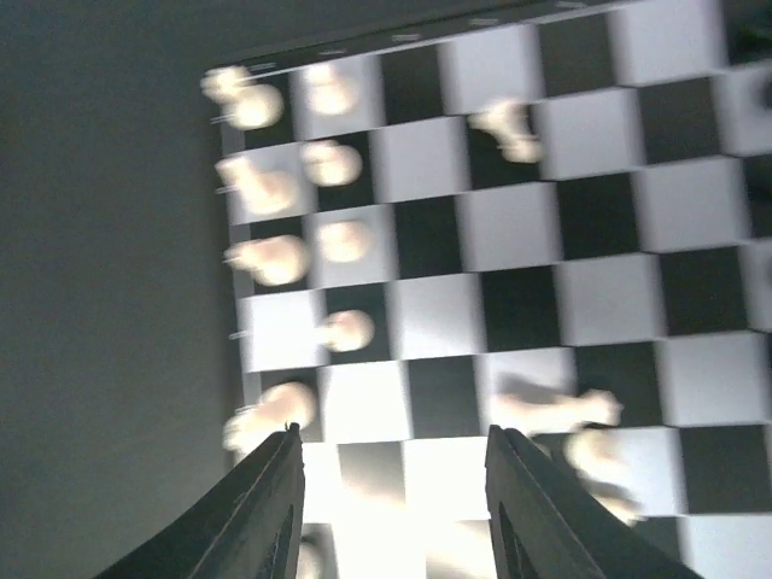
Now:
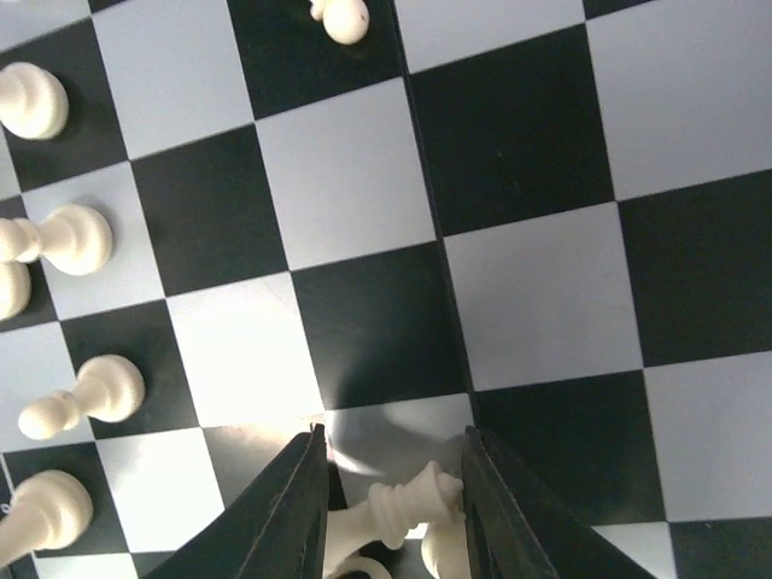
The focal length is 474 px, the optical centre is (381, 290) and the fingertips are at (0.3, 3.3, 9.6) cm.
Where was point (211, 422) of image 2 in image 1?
[412, 357]
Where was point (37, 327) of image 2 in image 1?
[308, 291]
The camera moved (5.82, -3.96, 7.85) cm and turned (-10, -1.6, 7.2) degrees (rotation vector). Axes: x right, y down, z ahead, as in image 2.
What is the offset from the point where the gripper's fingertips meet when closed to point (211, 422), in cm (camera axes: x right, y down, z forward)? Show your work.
Match in image 1: (412, 357)
Lens distortion: small
Without the rotation = (412, 357) rotated by (10, 1.6, -7.2) degrees = (428, 269)
Disparity in x = 428 - 211 = 217 px
Pixels from centre = 428 - 381 = 47 px
Depth = (focal length * move right - pixels from centre * move ahead) / disparity = (474 * 5.82 - 47 * 7.85) / 217 = (2758.68 - 368.95) / 217 = 2389.73 / 217 = 11.0 cm
Right of the camera = (x - centre x) * depth / focal length = (211 - 381) * 11.0 / 474 = -3.9 cm
Down from the camera = (y - centre y) * depth / focal length = (422 - 290) * 11.0 / 474 = 3.1 cm
From the fingertips = (right, down, depth) - fingertips = (-3.9, 3.1, 11.0) - (0.3, 3.3, 9.6) = (-4.2, -0.2, 1.4) cm
Would closing now pinch that exact spot? maybe
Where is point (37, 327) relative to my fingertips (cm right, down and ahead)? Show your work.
Match in image 1: (308, 291)
Lens distortion: small
Without the rotation = (308, 291) rotated by (10, 1.6, -7.2) degrees = (316, 216)
Disparity in x = 316 - 37 = 279 px
Pixels from centre = 316 - 381 = -65 px
Depth = (focal length * move right - pixels from centre * move ahead) / disparity = (474 * 5.82 - (-65) * 7.85) / 279 = (2758.68 - (-510.25)) / 279 = 3268.93 / 279 = 11.7 cm
Right of the camera = (x - centre x) * depth / focal length = (37 - 381) * 11.7 / 474 = -8.5 cm
Down from the camera = (y - centre y) * depth / focal length = (327 - 290) * 11.7 / 474 = 0.9 cm
From the fingertips = (right, down, depth) - fingertips = (-8.5, 0.9, 11.7) - (0.3, 3.3, 9.6) = (-8.8, -2.4, 2.1) cm
Would closing now pinch that exact spot? no
